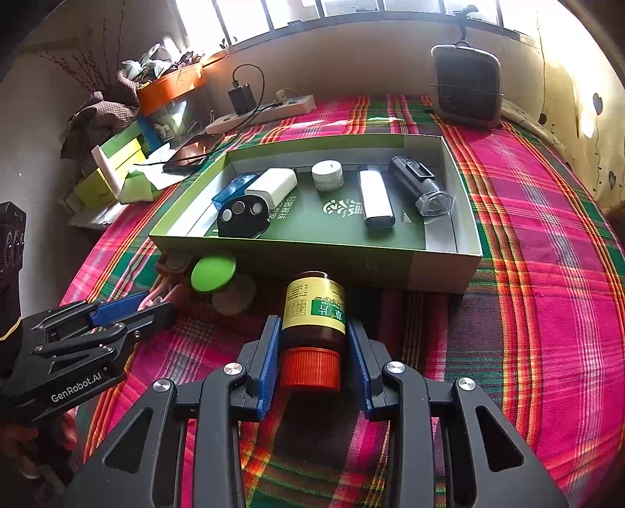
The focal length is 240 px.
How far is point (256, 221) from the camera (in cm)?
18.1
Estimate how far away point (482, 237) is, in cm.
14.2
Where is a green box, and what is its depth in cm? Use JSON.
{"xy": [317, 230], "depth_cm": 18.0}
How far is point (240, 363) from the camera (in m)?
0.081
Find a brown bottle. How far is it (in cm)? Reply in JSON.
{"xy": [313, 321], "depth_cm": 10.3}
